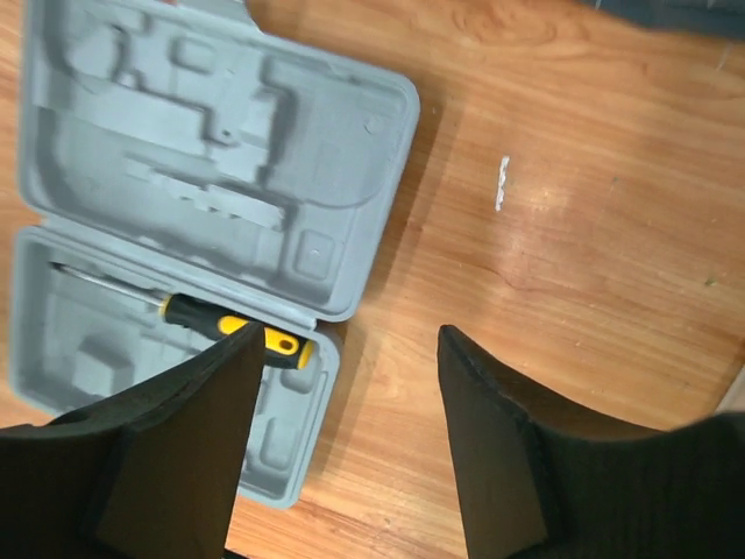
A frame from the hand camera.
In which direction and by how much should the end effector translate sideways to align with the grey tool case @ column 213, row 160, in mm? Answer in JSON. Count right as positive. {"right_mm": -72}
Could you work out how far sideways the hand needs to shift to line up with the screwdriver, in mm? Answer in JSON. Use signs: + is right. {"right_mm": -36}
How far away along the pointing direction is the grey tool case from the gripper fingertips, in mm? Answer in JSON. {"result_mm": 110}
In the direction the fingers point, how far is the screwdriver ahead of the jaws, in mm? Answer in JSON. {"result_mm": 42}
